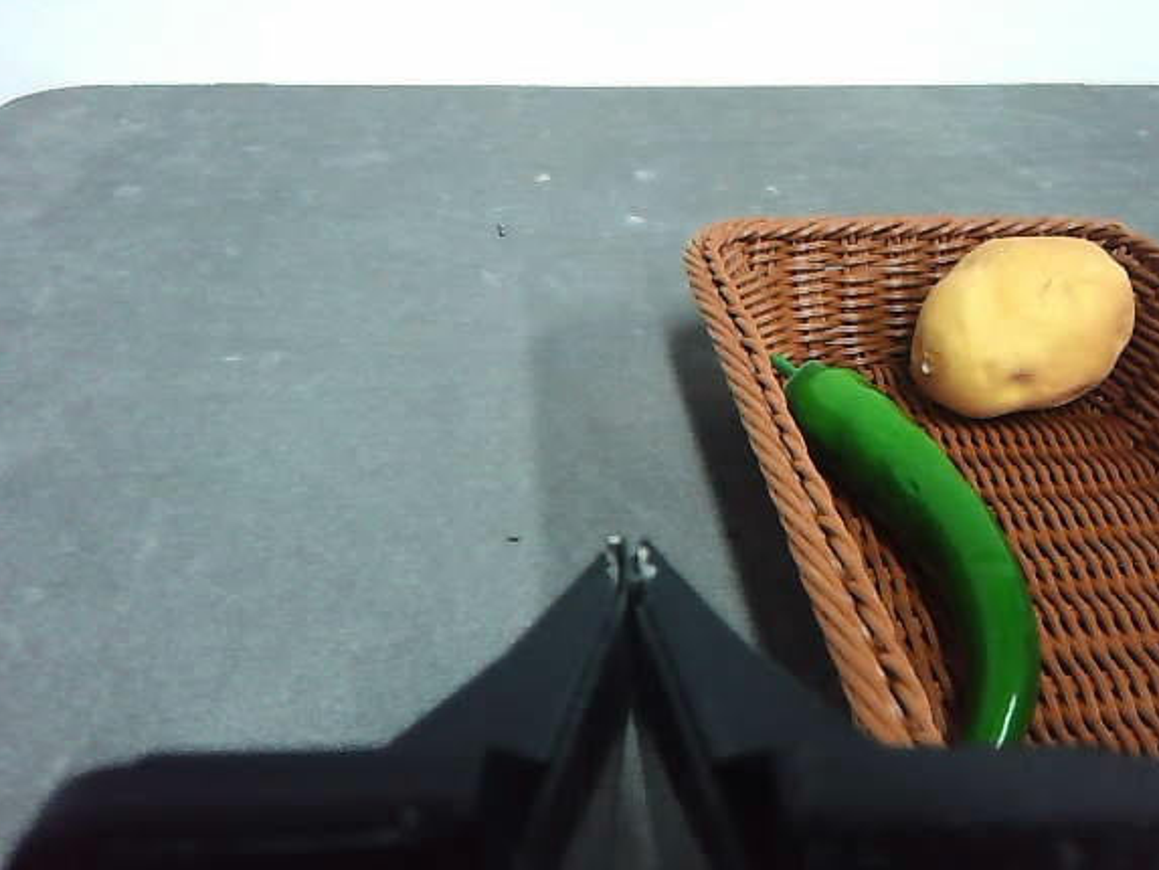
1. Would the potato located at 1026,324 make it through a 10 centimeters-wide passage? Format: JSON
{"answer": true}
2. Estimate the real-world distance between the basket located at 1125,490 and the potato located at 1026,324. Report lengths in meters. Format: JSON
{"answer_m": 0.067}
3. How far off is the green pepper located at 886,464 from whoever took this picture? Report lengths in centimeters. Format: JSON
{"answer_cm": 28.2}
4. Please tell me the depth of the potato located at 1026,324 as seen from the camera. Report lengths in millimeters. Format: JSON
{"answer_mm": 315}
